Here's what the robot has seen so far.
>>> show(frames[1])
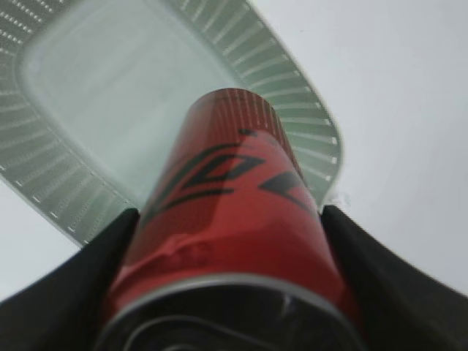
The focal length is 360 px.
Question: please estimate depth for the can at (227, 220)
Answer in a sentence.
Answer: Measured from the camera, the can at (227, 220) is 0.080m away.

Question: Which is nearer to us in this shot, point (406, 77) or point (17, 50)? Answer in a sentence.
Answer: In the comparison between point (406, 77) and point (17, 50), the closer to the camera is point (17, 50).

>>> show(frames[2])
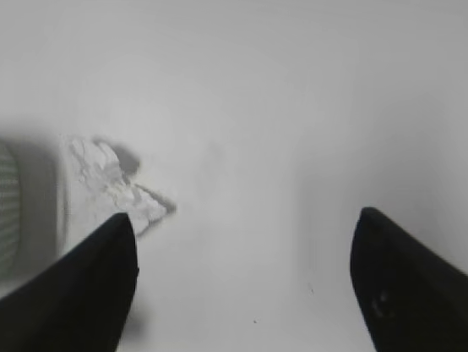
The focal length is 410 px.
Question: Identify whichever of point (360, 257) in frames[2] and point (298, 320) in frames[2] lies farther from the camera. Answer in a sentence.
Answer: Between point (360, 257) in frames[2] and point (298, 320) in frames[2], the one lying at greater depth is point (298, 320) in frames[2].

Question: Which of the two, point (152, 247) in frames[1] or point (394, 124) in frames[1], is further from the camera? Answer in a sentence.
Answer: Given point (152, 247) in frames[1] and point (394, 124) in frames[1], the farther one from the lens is point (394, 124) in frames[1].

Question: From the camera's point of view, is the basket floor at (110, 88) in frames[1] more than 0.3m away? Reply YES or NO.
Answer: NO.

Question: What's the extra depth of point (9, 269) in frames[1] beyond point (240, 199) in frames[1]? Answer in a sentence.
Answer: The distance from the camera to point (9, 269) in frames[1] exceeds that to point (240, 199) in frames[1] by 0.180m.

